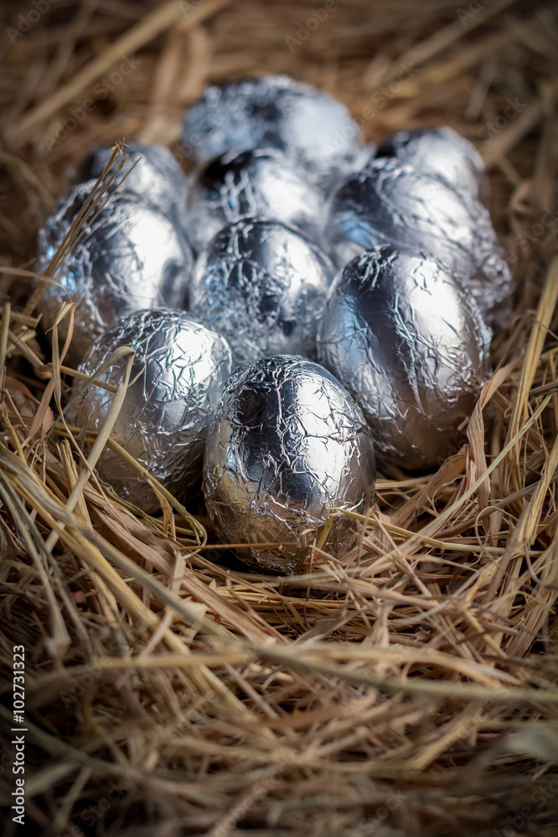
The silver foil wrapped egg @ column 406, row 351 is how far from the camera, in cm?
22.1
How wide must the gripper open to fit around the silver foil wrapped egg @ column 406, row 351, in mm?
40
